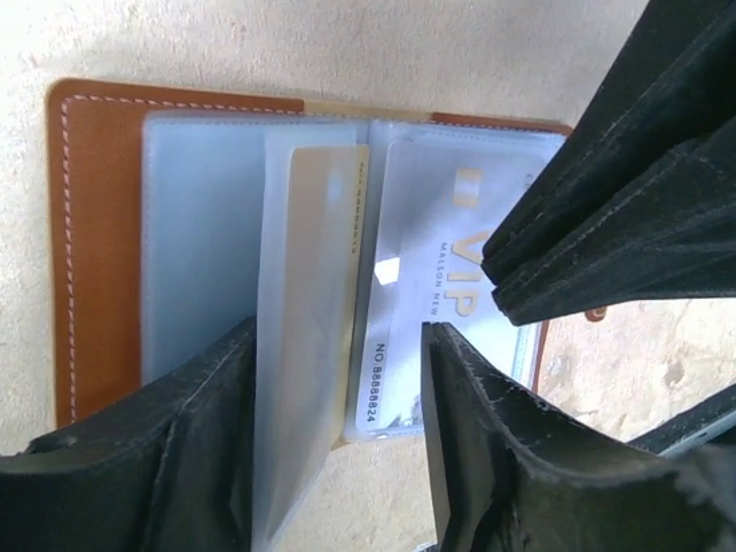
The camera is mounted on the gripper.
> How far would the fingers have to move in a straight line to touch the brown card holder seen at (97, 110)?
7.7 centimetres.
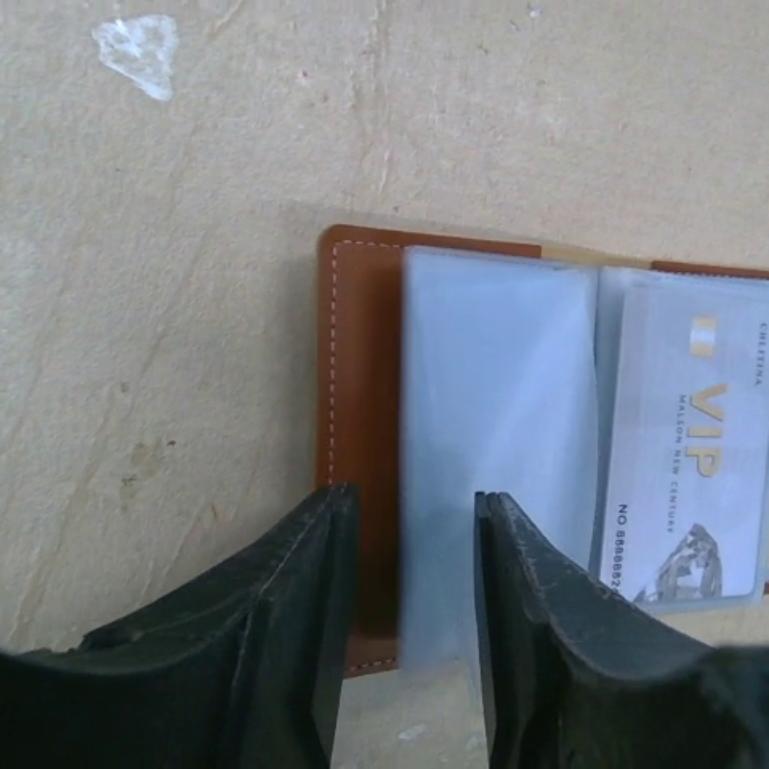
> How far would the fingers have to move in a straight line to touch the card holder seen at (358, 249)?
5.8 centimetres.
